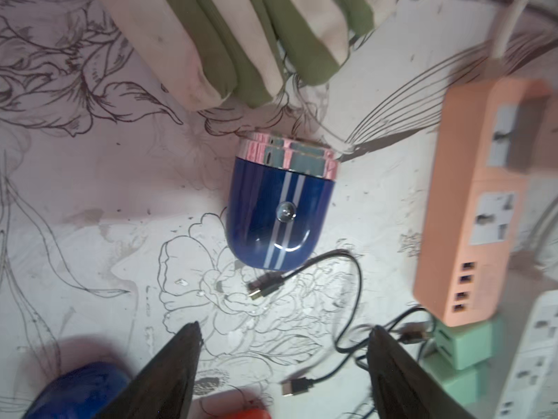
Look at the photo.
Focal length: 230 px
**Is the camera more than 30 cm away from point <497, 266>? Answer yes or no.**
No.

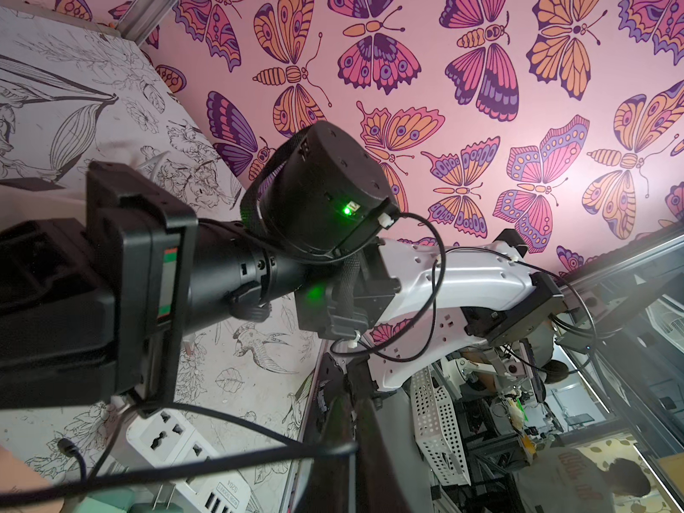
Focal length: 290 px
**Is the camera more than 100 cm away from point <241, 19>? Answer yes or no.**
No.

